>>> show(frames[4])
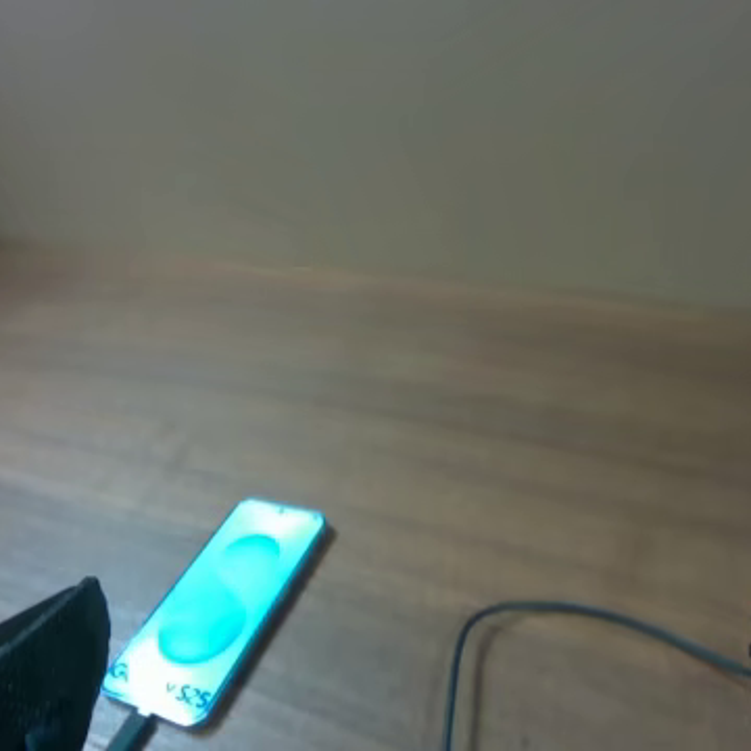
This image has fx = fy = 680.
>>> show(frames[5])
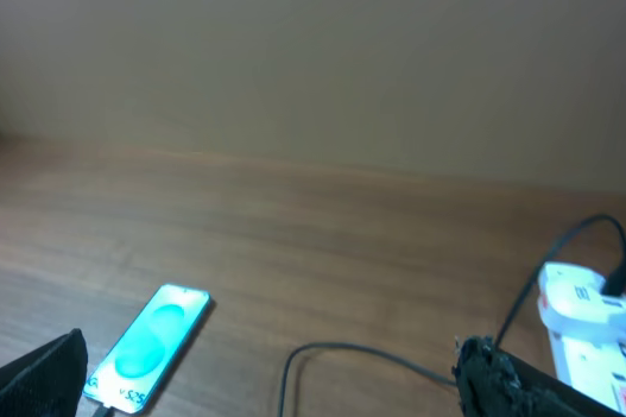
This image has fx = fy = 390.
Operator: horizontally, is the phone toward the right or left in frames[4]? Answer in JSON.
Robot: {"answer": "left"}
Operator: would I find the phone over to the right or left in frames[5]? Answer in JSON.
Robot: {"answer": "left"}
